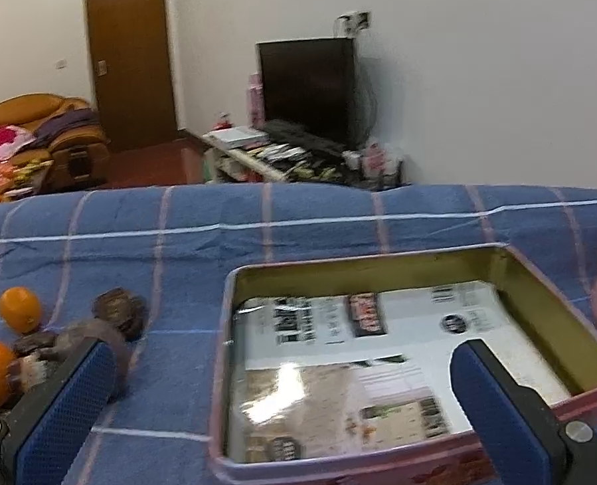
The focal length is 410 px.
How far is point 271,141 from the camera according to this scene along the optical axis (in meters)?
2.06

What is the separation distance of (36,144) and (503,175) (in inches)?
130.53

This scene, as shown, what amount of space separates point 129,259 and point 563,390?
0.33 meters

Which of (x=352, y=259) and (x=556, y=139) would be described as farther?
(x=556, y=139)

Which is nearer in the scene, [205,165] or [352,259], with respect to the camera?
[352,259]

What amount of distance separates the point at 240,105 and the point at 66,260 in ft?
8.78

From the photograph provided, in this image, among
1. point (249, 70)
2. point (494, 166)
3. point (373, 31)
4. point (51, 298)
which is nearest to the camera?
point (51, 298)

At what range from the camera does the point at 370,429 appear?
19.8 cm

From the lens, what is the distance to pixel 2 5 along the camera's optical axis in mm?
2743

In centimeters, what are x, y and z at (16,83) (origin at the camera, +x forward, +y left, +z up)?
(313.4, 280.9, 156.6)

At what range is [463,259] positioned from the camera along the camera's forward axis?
0.28 m

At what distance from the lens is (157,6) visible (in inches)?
142.56

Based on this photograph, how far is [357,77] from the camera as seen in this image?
5.143 feet

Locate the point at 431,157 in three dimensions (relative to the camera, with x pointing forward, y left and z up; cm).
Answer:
(137.8, -47.6, 29.9)

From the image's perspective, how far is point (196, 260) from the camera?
12.33 inches

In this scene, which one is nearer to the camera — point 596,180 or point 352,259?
point 352,259

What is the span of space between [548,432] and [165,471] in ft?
0.58

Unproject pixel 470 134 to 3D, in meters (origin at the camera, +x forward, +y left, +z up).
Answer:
(1.200, -0.556, 0.340)

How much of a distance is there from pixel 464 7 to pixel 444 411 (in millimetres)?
1256

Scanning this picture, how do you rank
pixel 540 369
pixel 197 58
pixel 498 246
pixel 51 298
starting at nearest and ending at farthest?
pixel 540 369
pixel 498 246
pixel 51 298
pixel 197 58

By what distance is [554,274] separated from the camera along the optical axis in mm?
296

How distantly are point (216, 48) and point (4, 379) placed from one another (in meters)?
3.22

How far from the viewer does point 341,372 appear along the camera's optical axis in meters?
0.24
